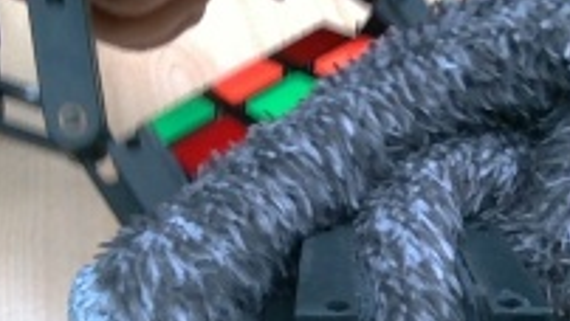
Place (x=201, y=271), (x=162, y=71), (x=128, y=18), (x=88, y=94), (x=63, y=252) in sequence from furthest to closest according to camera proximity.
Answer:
(x=162, y=71) → (x=63, y=252) → (x=128, y=18) → (x=88, y=94) → (x=201, y=271)

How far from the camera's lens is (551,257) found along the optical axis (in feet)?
0.262

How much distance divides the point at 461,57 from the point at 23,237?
0.722ft

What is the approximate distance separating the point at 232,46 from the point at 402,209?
0.302m

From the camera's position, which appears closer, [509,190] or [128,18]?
[509,190]

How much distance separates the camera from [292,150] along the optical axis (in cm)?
8.7

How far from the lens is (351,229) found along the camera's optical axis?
0.087 meters

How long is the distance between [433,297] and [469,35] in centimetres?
4.2

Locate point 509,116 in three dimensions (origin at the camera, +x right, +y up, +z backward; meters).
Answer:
(0.034, 0.007, -0.092)

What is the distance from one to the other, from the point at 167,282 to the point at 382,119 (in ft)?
0.125

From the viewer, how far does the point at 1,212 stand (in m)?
0.271

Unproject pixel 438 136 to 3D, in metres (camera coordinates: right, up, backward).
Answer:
(0.023, 0.004, -0.092)

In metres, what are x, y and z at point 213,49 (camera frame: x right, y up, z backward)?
(-0.040, 0.064, -0.370)

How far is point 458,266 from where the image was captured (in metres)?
0.078

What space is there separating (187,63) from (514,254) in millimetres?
299

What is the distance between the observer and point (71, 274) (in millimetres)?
246

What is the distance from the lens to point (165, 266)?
79mm

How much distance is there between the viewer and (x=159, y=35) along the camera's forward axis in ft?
0.630

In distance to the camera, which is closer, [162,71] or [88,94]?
[88,94]

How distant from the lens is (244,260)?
0.265 ft

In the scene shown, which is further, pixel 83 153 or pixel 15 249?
pixel 15 249

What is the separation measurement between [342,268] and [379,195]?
0.014 m

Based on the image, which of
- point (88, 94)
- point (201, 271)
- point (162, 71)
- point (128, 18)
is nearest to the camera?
point (201, 271)
